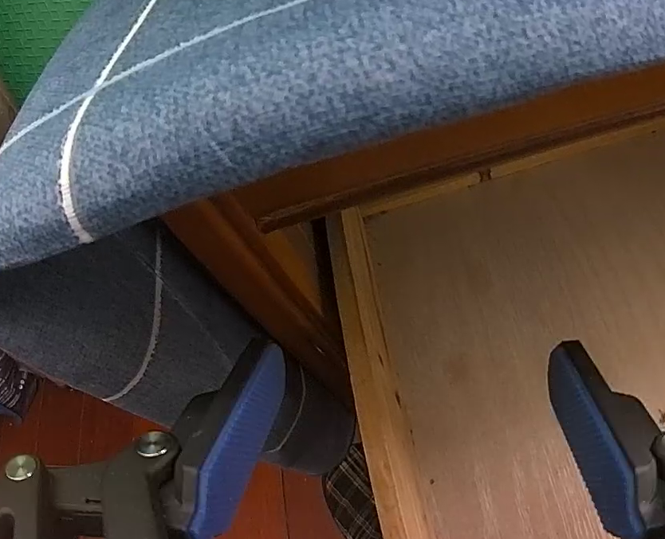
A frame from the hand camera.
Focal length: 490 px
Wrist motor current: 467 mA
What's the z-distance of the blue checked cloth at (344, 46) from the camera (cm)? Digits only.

7.1

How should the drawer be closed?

Push it gently and evenly, keeping fabric clear

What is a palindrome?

A palindrome is a word or phrase that reads the same forwards and backwards.

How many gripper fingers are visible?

Two

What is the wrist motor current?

467 mA

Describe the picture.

A gripper with blue-padded jaws is over an open wooden drawer, beside blue fabric with pale lines and a reddish wooden floor.

